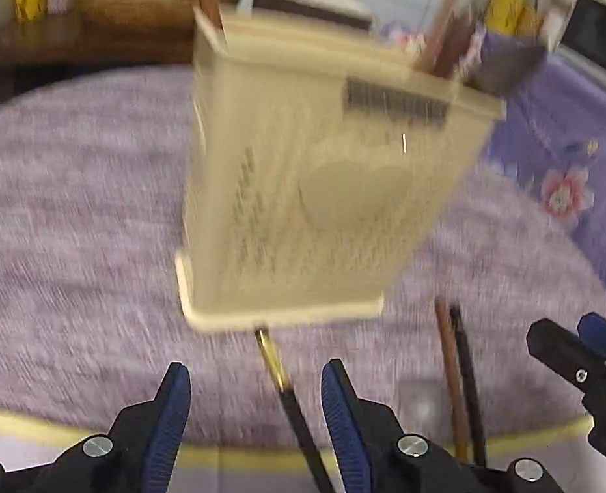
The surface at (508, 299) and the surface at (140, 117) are 15.8 inches apart.
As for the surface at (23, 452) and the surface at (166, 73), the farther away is the surface at (166, 73).
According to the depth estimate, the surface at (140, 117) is 14.9 inches from the camera.
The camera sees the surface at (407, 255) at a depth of 9.2 inches.
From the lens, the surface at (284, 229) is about 7.2 inches away.
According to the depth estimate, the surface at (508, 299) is 12.7 inches from the camera.
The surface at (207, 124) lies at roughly 5.5 inches from the camera.
